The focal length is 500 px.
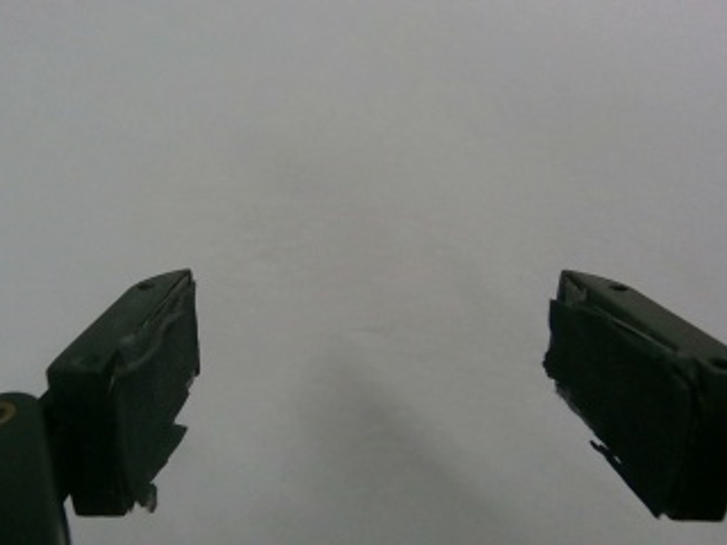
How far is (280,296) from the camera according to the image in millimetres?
162

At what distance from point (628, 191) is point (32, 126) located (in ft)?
0.782

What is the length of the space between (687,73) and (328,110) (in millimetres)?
192

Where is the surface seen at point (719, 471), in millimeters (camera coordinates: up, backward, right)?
(-28, -73, 50)

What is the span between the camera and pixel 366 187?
0.189 meters

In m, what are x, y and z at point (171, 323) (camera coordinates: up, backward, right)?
(-0.008, -0.080, -0.032)

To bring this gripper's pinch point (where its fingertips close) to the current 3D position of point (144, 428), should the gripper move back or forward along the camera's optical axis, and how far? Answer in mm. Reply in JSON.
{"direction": "back", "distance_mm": 42}

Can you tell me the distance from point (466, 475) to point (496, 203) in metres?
0.103

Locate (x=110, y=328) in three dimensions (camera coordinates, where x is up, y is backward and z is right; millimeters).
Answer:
(-8, -70, -37)

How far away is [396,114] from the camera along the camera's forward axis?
21.1 cm

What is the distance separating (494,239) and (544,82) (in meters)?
0.099

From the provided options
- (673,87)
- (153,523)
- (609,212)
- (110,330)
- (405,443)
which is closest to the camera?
(110,330)

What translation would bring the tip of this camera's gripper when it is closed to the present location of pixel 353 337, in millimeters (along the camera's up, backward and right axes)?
(-14, -47, -5)

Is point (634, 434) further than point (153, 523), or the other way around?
point (153, 523)

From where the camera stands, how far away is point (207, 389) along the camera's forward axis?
0.144m

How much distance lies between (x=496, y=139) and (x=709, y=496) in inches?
6.56

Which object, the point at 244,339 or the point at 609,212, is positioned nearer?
the point at 244,339

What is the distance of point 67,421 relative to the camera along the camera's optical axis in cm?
6.3

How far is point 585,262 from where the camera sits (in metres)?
0.192

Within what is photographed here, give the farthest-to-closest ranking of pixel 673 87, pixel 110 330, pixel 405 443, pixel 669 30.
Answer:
pixel 669 30 > pixel 673 87 > pixel 405 443 > pixel 110 330

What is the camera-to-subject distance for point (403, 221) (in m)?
0.185

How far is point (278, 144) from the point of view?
19.1 cm

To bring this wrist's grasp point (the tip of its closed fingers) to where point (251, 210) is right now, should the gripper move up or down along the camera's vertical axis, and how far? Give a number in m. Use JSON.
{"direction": "up", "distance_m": 0.029}

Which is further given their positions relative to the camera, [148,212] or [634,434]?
[148,212]

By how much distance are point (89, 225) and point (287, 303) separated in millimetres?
72

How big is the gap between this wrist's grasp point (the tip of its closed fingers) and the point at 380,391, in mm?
51

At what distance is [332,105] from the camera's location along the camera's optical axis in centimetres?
20.7
